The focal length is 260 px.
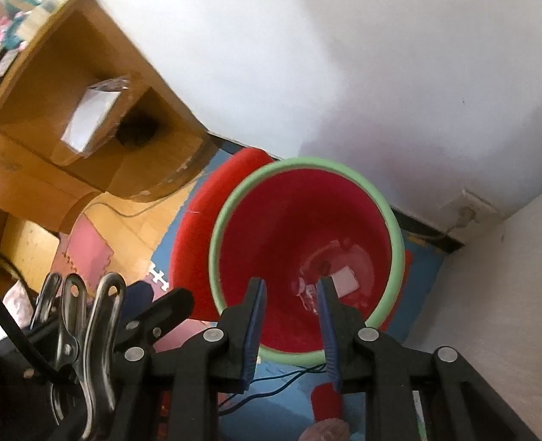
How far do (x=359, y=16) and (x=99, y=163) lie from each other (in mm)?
1118

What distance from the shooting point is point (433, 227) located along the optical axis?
0.579 m

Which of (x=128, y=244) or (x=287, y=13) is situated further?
(x=128, y=244)

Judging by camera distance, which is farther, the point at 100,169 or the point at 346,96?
the point at 100,169

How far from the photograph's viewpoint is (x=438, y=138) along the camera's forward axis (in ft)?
1.026

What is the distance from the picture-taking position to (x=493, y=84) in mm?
171

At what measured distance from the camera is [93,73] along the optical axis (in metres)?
0.701

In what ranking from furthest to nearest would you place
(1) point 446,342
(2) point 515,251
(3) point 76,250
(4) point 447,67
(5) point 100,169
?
(3) point 76,250 → (5) point 100,169 → (1) point 446,342 → (2) point 515,251 → (4) point 447,67

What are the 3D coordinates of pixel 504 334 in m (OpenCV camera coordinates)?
(0.260, 0.132, 0.188)

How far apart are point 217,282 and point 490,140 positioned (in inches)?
16.27

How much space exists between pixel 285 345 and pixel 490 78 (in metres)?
0.385

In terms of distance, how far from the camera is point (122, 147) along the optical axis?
3.310ft

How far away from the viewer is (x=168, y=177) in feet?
3.065

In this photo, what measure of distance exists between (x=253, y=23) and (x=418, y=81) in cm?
23.7

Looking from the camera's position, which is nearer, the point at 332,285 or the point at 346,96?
the point at 332,285

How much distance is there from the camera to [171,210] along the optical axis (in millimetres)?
1021

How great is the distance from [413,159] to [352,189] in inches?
6.97

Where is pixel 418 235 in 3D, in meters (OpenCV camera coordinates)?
(0.420, 0.044, 0.671)

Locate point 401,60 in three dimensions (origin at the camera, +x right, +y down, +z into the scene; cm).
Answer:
(14.4, -18.3, 23.3)

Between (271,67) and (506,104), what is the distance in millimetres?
350

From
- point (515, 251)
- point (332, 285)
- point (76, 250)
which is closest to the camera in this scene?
point (332, 285)

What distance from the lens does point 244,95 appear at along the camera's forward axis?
52.3cm

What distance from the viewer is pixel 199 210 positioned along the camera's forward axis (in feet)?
1.221
